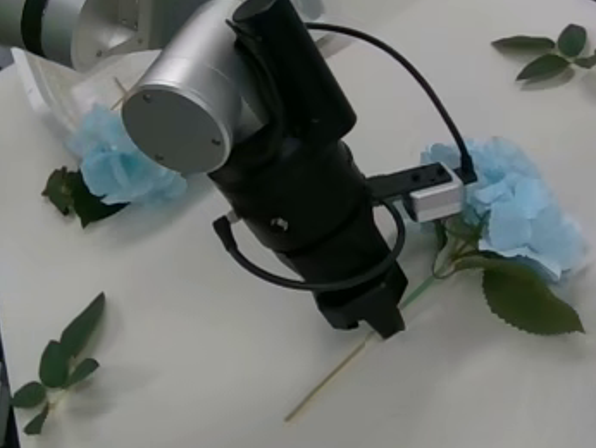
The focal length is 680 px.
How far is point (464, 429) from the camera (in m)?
0.480
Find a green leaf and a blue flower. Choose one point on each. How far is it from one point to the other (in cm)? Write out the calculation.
Green leaf: pixel (572, 40), depth ≈ 71.9 cm
Blue flower: pixel (512, 205), depth ≈ 50.5 cm
Gap across the image ≈ 20.0 cm
Depth gap = 71.9 − 50.5 = 21.4 cm
Total distance = √(gap across the image² + depth gap²) = √(20.0² + 21.4²) = 29.3 cm
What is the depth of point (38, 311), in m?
0.690
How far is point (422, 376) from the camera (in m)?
0.516
